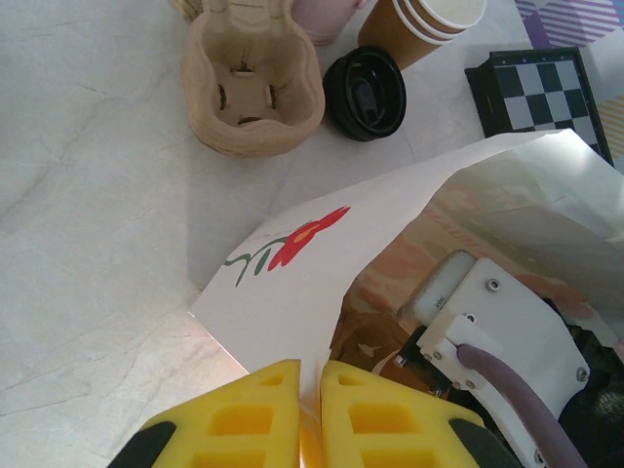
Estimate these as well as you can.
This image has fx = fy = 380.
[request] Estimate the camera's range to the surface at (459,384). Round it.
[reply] 15 centimeters.
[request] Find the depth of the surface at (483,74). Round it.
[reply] 48 centimeters.
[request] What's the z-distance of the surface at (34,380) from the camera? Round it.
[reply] 28 centimeters.
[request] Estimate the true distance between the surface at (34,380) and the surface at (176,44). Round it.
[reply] 31 centimeters.
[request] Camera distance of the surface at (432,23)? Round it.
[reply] 34 centimeters.
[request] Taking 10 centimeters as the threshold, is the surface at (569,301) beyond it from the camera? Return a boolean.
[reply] True
